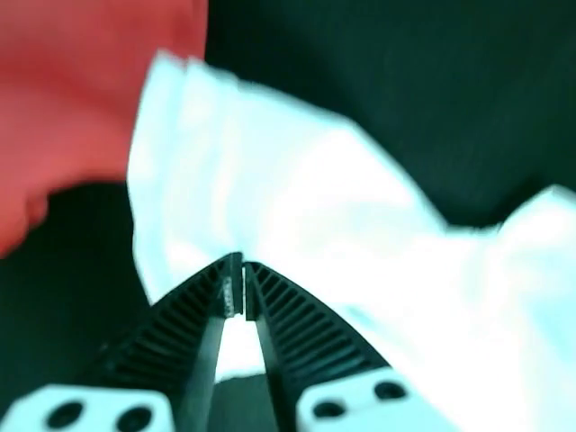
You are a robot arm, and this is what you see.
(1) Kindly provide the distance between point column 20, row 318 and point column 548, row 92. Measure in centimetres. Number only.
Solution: 28.4
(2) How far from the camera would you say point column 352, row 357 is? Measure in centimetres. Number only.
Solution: 8.8
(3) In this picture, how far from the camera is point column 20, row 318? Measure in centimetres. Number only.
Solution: 21.5
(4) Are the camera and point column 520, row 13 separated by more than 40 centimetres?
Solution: no
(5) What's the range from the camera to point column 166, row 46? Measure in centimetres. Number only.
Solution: 19.6
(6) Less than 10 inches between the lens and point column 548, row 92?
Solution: yes
